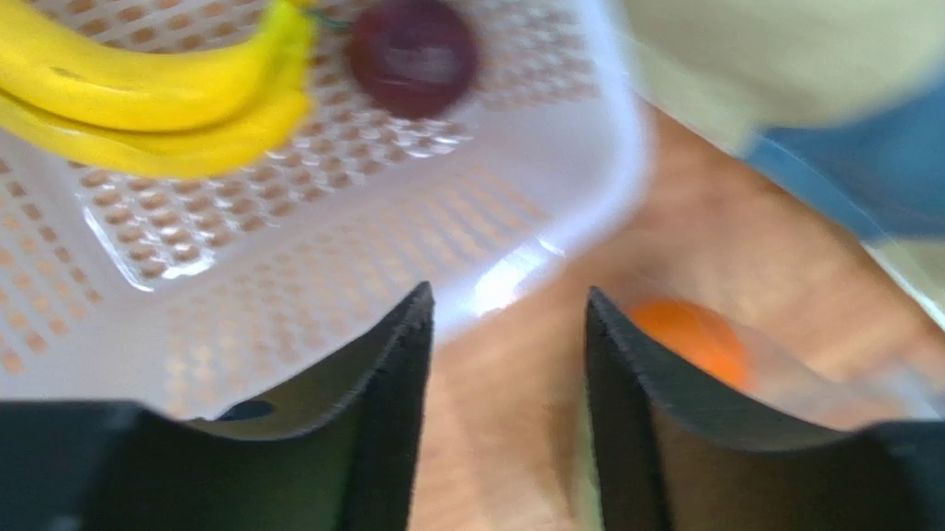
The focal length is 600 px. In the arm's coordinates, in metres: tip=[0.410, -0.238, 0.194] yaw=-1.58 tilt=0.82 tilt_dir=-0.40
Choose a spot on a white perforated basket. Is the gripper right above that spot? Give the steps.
White perforated basket: pixel (113, 286)
Spot straight below the gripper: (399, 225)
Error right in the picture: about -0.123 m
Error up in the picture: about -0.027 m
Picture right, in the arm's axes = (cos(yaw), sin(yaw)) = (cos(-1.58), sin(-1.58)) = (-0.009, -1.000)
Picture up, in the arm's axes = (-sin(yaw), cos(yaw)) = (1.000, -0.009)
Move = error right * picture right + error up * picture up = -0.123 * (-0.009, -1.000) + (-0.027) * (1.000, -0.009) = (-0.026, 0.123) m
Target = tip + move = (0.410, -0.238) + (-0.026, 0.123) = (0.384, -0.115) m
Length of the move = sqrt((-0.026)^2 + 0.123^2) = 0.126 m
Lined up (within 0.02 m)? 0.126 >= 0.02, so no
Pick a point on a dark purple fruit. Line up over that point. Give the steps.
Dark purple fruit: pixel (411, 49)
Spot straight below the gripper: (399, 225)
Error right in the picture: about 0.004 m
Error up in the picture: about 0.077 m
Picture right, in the arm's axes = (cos(yaw), sin(yaw)) = (cos(-1.58), sin(-1.58)) = (-0.009, -1.000)
Picture up, in the arm's axes = (-sin(yaw), cos(yaw)) = (1.000, -0.009)
Move = error right * picture right + error up * picture up = 0.004 * (-0.009, -1.000) + 0.077 * (1.000, -0.009) = (0.077, -0.005) m
Target = tip + move = (0.410, -0.238) + (0.077, -0.005) = (0.487, -0.243) m
Length of the move = sqrt(0.077^2 + (-0.005)^2) = 0.077 m
Lined up before moving (within 0.02 m)? 0.077 >= 0.02, so no
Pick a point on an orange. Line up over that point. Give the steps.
Orange: pixel (684, 327)
Spot straight below the gripper: (399, 225)
Error right in the picture: about 0.173 m
Error up in the picture: about -0.071 m
Picture right, in the arm's axes = (cos(yaw), sin(yaw)) = (cos(-1.58), sin(-1.58)) = (-0.009, -1.000)
Picture up, in the arm's axes = (-sin(yaw), cos(yaw)) = (1.000, -0.009)
Move = error right * picture right + error up * picture up = 0.173 * (-0.009, -1.000) + (-0.071) * (1.000, -0.009) = (-0.073, -0.172) m
Target = tip + move = (0.410, -0.238) + (-0.073, -0.172) = (0.337, -0.410) m
Length of the move = sqrt((-0.073)^2 + (-0.172)^2) = 0.187 m
Lined up before moving (within 0.02 m)? 0.187 >= 0.02, so no
